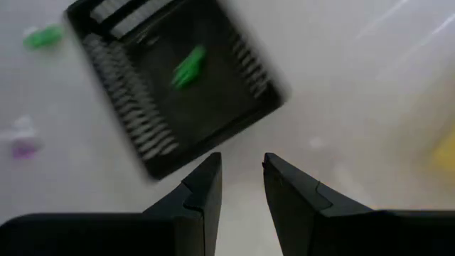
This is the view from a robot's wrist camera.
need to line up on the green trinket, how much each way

Move 43 mm left and 32 mm up to align with the green trinket.

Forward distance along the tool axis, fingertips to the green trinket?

111 mm.

